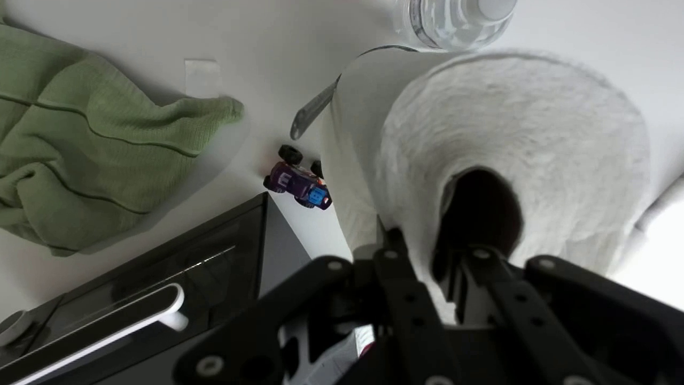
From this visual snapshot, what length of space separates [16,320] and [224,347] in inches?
19.72

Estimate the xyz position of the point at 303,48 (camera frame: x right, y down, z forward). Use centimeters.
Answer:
(-4.5, -15.6, 41.7)

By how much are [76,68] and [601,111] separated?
0.444 meters

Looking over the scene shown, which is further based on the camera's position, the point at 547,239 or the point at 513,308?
the point at 547,239

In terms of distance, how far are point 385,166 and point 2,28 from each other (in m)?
0.436

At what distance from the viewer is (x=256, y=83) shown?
42.6cm

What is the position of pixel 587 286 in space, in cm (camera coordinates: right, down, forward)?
(6.7, 2.6, 10.9)

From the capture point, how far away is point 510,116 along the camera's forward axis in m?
0.137

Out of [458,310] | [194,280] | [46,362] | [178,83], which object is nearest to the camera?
[458,310]

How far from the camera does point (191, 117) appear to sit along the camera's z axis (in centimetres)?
41.9

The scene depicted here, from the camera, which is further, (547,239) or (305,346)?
(547,239)

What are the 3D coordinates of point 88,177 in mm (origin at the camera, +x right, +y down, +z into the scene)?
(-284, -20, 434)

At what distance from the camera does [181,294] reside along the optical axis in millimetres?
288

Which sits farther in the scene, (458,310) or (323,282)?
(458,310)

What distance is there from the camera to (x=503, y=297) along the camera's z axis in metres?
0.098

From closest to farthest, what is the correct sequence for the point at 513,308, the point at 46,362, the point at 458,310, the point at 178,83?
the point at 513,308 → the point at 458,310 → the point at 46,362 → the point at 178,83

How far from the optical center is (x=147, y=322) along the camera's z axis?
0.283 m

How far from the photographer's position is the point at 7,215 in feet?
1.408

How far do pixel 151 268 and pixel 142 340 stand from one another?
13.9cm

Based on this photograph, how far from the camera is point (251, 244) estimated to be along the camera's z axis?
14.53 inches

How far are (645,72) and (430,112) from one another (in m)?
0.463

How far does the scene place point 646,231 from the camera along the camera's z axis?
1.728 feet

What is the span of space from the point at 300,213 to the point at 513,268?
1.215 feet
